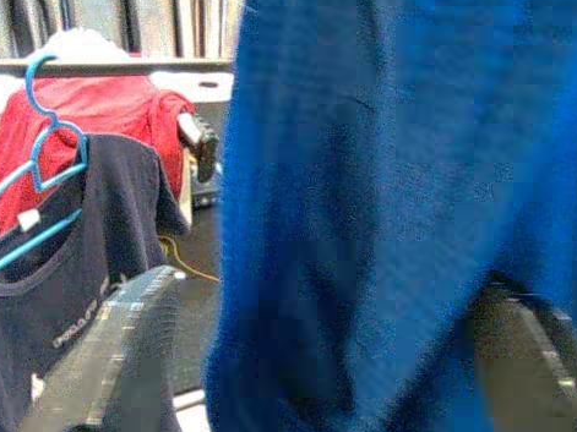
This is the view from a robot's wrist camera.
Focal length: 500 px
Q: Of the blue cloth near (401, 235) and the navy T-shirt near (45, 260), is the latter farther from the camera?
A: yes
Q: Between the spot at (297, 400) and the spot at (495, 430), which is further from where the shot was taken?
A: spot at (297, 400)
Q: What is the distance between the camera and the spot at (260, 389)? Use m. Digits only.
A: 0.14
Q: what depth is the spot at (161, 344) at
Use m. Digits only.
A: 0.10
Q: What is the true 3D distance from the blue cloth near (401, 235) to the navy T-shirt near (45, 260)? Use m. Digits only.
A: 0.48
